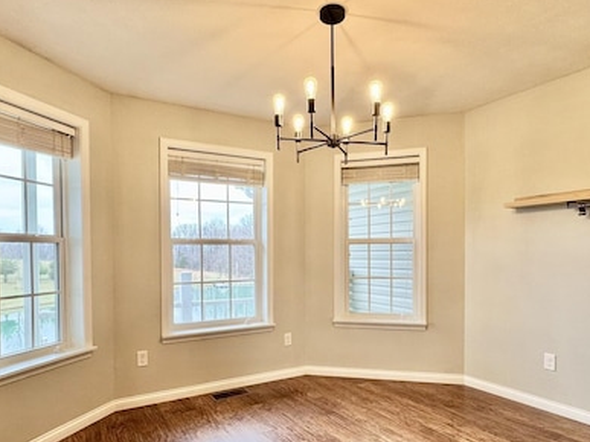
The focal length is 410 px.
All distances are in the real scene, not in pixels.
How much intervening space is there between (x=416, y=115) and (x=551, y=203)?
1427mm

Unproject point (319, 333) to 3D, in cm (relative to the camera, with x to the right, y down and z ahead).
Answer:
(25, 113, 397)

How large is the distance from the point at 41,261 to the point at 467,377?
11.8 feet

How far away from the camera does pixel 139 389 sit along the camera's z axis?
323cm

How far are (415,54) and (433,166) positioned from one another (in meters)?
1.36

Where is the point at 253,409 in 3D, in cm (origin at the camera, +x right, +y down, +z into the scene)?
(-32, 150, 311)

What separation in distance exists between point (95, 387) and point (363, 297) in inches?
96.0

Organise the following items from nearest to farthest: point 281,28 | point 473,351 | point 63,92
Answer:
point 281,28
point 63,92
point 473,351

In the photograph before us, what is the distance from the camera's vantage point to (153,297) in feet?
10.9

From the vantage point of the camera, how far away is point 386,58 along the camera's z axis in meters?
2.77

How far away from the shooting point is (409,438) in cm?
257

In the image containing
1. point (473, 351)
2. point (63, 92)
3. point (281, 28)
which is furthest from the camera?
point (473, 351)

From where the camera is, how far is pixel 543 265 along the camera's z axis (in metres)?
3.12

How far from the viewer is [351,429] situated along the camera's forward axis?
2.72m

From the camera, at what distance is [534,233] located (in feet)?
10.5

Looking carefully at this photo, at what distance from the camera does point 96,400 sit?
9.67ft

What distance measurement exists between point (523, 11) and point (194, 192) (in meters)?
2.66

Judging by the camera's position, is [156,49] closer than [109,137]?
Yes

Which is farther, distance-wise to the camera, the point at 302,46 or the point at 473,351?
the point at 473,351

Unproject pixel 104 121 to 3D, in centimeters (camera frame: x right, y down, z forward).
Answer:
(-144, -74, 323)

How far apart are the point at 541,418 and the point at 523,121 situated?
2305 millimetres

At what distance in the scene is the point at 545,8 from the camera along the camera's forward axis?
2230mm
